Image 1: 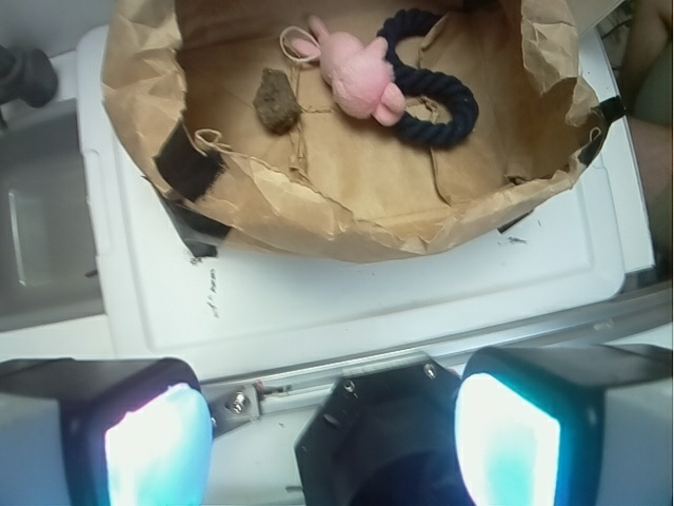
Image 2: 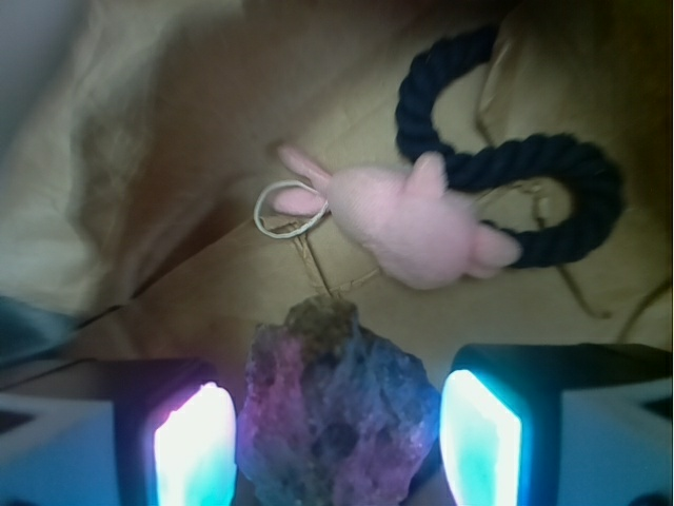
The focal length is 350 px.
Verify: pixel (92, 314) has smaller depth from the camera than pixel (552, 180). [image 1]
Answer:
no
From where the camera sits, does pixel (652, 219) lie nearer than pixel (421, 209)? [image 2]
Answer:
no
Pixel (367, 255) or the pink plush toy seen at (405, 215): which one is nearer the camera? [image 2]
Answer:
pink plush toy seen at (405, 215)
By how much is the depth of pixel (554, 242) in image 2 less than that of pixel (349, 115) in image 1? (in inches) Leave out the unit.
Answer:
4.2
